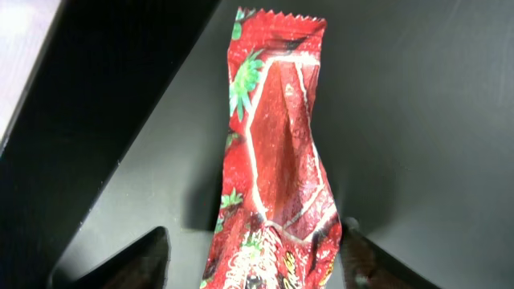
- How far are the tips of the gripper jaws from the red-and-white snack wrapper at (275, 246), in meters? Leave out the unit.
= 0.009
